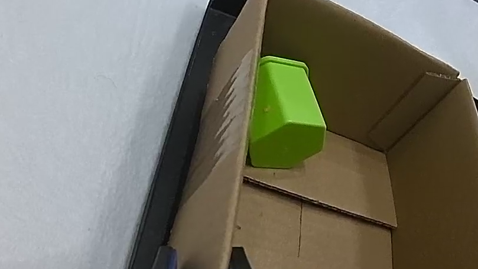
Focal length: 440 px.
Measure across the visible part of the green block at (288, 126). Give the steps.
Actual size ≈ 6.5 cm
Edges: (283, 168), (296, 61)
Size in pixels = √((296 − 283)² + (168 − 61)²) = 108 px
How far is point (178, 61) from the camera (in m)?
0.320
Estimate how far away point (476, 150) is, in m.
0.225
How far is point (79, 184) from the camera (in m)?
0.243
